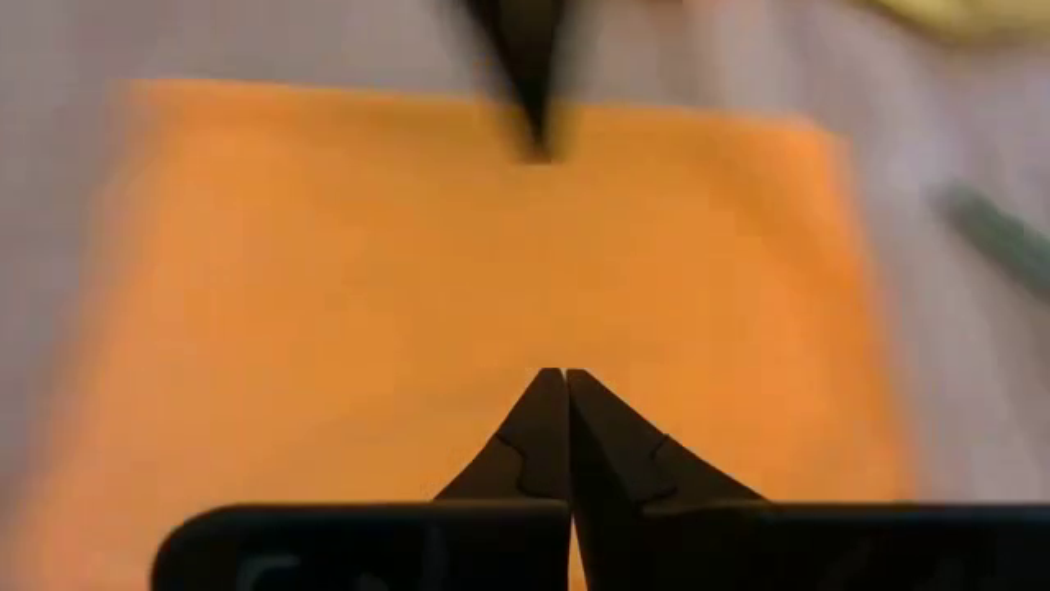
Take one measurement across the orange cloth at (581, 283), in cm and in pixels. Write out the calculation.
Physical span: about 31.7 cm
Edge pixels: (79, 344), (859, 250)
Span in the image = sqrt((859 - 79)^2 + (344 - 250)^2) = 786 px
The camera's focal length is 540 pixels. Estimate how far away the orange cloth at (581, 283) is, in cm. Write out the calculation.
Depth = focal length * physical span / span in the image = 540 * 31.7 / 786 = 21.8 cm
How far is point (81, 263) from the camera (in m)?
0.20
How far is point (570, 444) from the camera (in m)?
0.08
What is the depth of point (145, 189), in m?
0.21
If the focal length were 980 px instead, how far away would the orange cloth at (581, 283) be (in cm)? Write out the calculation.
Depth = focal length * physical span / span in the image = 980 * 31.7 / 786 = 39.5 cm
